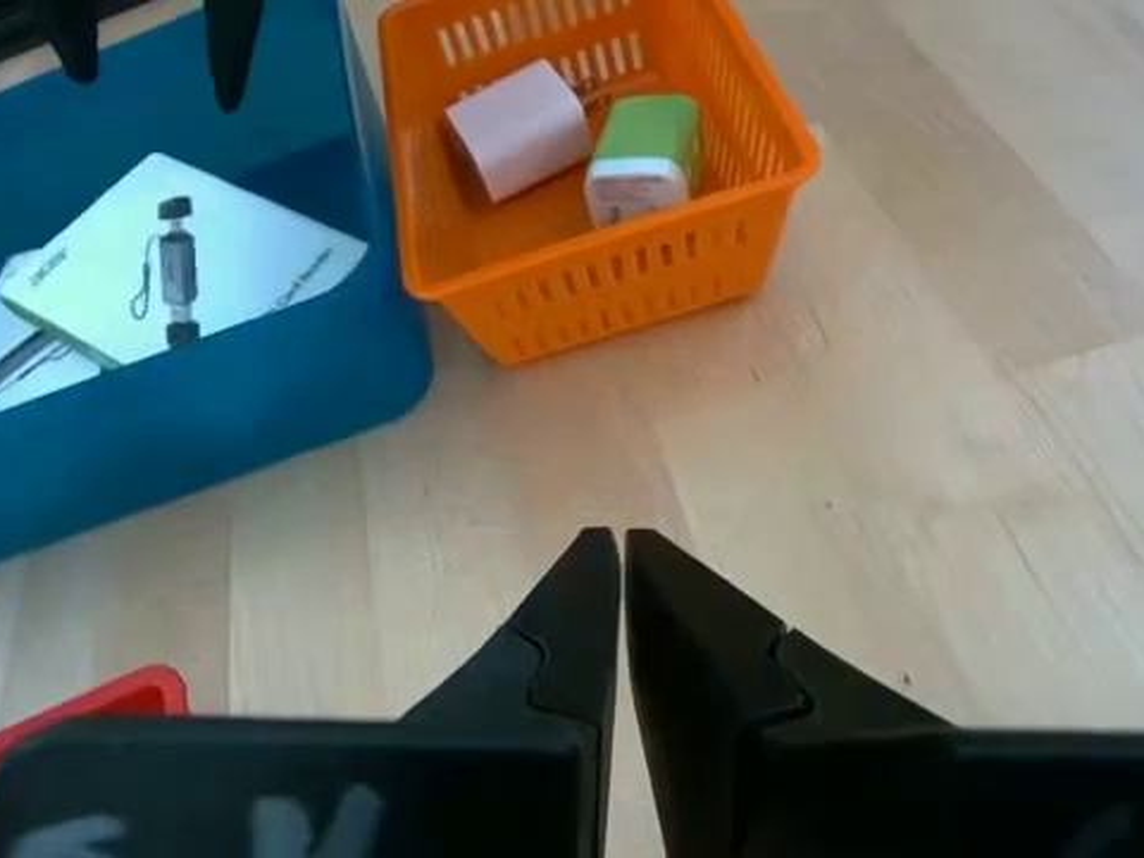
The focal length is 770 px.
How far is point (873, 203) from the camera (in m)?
0.256
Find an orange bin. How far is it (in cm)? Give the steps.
Location: (549, 284)
Opposite edges: (396, 188), (816, 147)
Span in pixels = √((816 - 396)² + (188 - 147)²) = 422 px
Physical span ≈ 11.9 cm
Depth = focal length × physical span / span in pixels = 770 × 11.9 / 422 = 21.7 cm
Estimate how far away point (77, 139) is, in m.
0.326
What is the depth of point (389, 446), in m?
0.254
